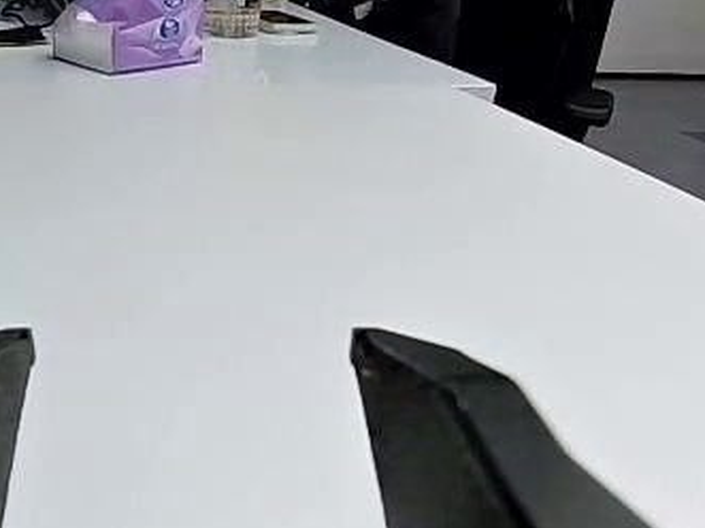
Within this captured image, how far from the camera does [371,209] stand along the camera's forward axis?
35.5 centimetres

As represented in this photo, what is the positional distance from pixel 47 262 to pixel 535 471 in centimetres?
24.1

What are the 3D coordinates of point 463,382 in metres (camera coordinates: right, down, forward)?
(0.012, 0.013, 0.077)

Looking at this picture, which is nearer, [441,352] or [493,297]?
[441,352]

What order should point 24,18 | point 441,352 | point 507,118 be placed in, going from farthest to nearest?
point 24,18, point 507,118, point 441,352

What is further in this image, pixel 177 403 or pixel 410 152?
pixel 410 152

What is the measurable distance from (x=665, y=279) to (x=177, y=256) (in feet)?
0.71

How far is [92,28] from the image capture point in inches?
21.42

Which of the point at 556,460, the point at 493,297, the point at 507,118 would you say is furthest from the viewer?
the point at 507,118

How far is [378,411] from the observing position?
95mm

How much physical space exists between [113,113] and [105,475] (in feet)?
1.14

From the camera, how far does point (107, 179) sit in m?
0.34

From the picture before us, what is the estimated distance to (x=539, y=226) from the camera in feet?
1.18

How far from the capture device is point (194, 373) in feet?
0.68

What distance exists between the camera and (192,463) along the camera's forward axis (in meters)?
0.17

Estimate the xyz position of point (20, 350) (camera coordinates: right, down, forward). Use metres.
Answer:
(-0.049, 0.013, 0.088)

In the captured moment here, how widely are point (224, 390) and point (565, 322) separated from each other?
142mm

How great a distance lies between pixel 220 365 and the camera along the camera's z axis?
216 millimetres

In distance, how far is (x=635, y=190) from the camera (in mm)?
424

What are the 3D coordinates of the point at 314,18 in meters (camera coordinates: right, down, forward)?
(-0.058, -0.349, 0.955)

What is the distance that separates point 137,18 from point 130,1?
20 millimetres

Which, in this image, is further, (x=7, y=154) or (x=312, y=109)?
(x=312, y=109)

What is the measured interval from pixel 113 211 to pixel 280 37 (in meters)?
0.54
